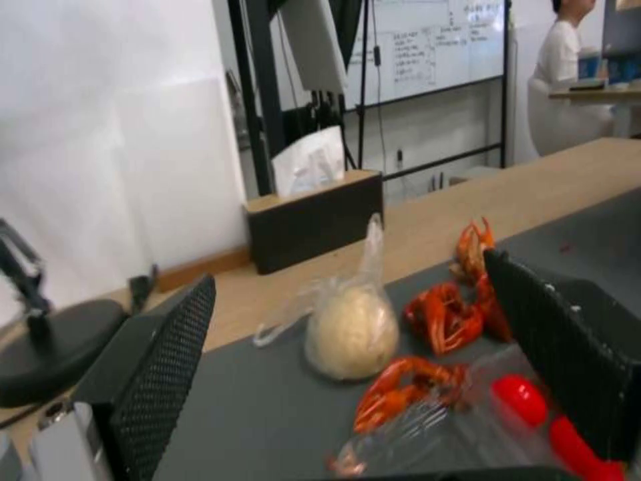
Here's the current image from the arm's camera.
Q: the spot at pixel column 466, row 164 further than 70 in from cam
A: Yes
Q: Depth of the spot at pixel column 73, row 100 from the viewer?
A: Approx. 0.47 m
